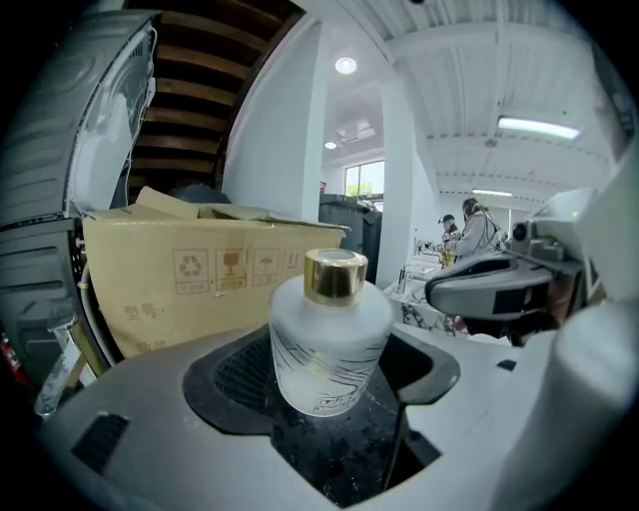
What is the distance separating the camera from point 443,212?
14.793 feet

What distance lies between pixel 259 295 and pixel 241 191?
46.17 inches

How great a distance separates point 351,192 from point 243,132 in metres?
6.170

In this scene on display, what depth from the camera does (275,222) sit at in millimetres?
251

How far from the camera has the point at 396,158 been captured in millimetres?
1035

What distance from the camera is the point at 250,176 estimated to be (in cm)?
96.9

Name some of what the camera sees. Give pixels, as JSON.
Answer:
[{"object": "frosted white bottle", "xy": [331, 344]}, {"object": "speckled black counter", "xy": [329, 454]}]

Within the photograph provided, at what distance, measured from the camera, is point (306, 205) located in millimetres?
595

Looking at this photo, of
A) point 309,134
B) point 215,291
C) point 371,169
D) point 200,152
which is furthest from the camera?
point 371,169

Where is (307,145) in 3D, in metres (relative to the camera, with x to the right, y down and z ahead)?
(-0.060, -0.452, 0.544)

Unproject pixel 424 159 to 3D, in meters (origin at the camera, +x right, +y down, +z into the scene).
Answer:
(1.998, -1.839, 2.291)

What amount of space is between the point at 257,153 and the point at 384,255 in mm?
1254

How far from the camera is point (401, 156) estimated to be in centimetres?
100.2

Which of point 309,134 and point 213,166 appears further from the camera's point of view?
point 213,166

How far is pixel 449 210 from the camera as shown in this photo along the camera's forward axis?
4354 millimetres

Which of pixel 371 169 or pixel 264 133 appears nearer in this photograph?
pixel 264 133

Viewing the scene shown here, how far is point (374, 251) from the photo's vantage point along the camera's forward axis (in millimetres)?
1431

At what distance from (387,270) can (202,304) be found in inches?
49.49
